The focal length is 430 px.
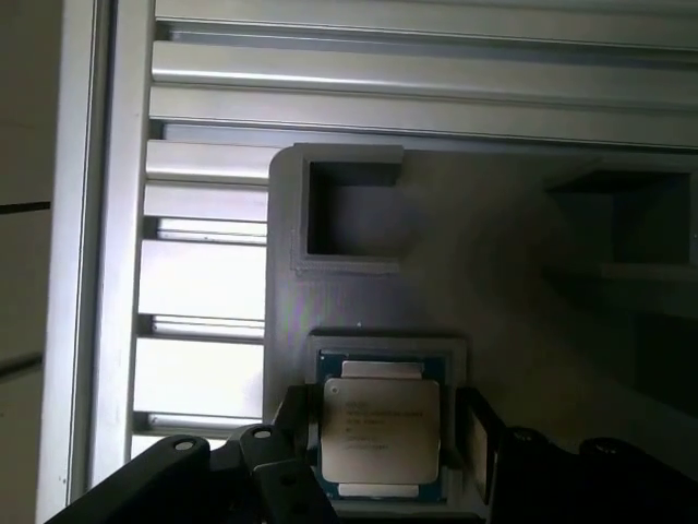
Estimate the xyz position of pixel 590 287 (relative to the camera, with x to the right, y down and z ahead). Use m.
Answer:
(0.094, 0.008, 0.167)

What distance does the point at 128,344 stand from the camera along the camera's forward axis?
0.569 ft

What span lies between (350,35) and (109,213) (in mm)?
121

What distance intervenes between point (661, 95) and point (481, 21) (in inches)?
3.11

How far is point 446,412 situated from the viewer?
0.514ft

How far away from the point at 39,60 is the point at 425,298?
1.319 meters

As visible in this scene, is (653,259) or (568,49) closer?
(653,259)

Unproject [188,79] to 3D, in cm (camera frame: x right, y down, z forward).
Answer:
(-6.6, -7.6, 17.4)

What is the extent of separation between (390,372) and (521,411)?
0.188 feet

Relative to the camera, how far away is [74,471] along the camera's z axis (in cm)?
17.3

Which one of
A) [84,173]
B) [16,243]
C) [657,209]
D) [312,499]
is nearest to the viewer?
[312,499]

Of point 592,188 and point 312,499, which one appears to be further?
point 592,188

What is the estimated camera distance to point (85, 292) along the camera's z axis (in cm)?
17.4

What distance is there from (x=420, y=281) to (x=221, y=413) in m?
0.096

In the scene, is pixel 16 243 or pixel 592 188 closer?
pixel 592 188

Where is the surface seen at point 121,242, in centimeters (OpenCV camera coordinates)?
(-9.2, -1.0, 17.3)

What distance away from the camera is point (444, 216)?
0.546 ft

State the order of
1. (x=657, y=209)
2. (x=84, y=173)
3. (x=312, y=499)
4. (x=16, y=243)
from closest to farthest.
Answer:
(x=312, y=499) → (x=657, y=209) → (x=84, y=173) → (x=16, y=243)

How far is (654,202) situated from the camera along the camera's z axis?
0.475 feet

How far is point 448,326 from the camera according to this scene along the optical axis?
0.166 meters

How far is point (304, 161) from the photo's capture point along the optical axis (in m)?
0.128

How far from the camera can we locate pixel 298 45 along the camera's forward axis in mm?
174

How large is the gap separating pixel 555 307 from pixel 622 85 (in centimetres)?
9.4
